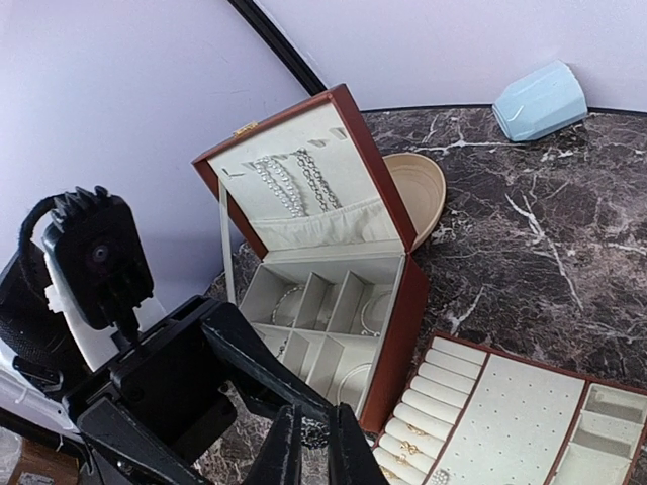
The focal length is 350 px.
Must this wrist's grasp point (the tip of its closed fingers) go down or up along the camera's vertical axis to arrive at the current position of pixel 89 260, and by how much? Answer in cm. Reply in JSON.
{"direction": "up", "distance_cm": 4.6}

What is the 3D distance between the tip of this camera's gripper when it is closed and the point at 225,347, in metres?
0.07

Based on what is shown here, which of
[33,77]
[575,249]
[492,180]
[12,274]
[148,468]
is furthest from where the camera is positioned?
[33,77]

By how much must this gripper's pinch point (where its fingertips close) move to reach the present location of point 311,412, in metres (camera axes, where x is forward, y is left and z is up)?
(0.029, 0.001, -0.013)

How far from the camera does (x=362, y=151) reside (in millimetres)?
287

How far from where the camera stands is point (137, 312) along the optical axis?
0.529 feet

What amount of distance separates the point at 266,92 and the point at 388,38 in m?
0.30

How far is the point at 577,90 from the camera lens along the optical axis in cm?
29.6

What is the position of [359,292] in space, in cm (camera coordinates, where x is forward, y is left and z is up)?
(40.6, -5.4, -5.9)

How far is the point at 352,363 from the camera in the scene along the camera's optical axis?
1.185 feet

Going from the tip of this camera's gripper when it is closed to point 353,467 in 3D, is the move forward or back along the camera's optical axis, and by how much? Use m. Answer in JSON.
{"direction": "back", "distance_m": 0.032}

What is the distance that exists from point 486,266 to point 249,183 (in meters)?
0.29

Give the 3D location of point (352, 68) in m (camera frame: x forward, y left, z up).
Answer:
(0.629, -0.076, 0.349)

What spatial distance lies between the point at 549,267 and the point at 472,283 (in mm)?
83

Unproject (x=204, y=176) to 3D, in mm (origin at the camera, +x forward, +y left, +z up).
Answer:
(426, 141, 86)

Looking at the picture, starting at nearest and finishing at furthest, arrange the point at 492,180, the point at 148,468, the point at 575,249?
the point at 148,468 < the point at 575,249 < the point at 492,180

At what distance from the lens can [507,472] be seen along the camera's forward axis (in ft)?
0.63

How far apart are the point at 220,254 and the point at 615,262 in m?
0.68

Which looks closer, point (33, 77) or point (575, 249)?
point (575, 249)

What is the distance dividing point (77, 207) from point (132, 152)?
0.55m

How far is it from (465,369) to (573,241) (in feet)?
0.56

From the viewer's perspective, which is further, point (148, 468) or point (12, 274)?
point (12, 274)

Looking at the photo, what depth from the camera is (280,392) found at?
132 mm

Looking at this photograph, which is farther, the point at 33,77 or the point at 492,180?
the point at 33,77

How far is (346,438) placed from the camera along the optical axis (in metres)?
0.07

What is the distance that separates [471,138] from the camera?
0.45 meters

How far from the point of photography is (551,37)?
1.043 feet
